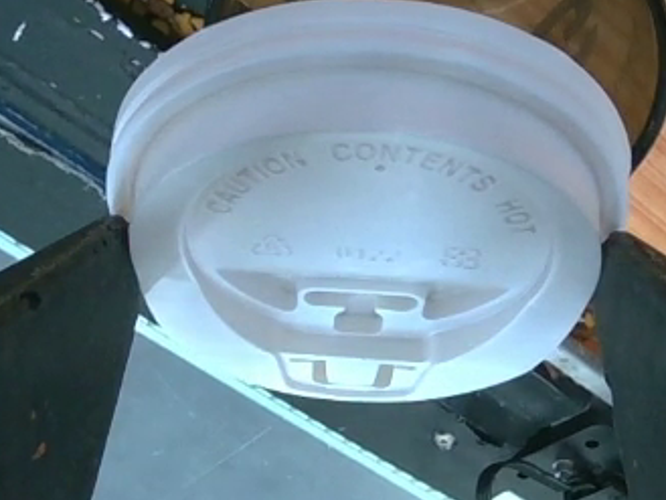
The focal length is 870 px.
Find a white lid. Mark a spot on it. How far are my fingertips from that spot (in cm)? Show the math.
Where the fingertips would meet: at (363, 236), depth: about 14.9 cm
White lid: at (367, 154), depth: about 11.8 cm
Ahead = object depth - fingertip depth = 11.8 - 14.9 = -3.1 cm
Right of the fingertips: about 0.2 cm
Down from the fingertips: about -1.5 cm
Total distance = sqrt(ahead^2 + right^2 + down^2) = sqrt((-3.1)^2 + 0.2^2 + (-1.5)^2) = 3.4 cm
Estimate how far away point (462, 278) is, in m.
0.138
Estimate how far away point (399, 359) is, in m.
0.150
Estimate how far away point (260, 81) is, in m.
0.119
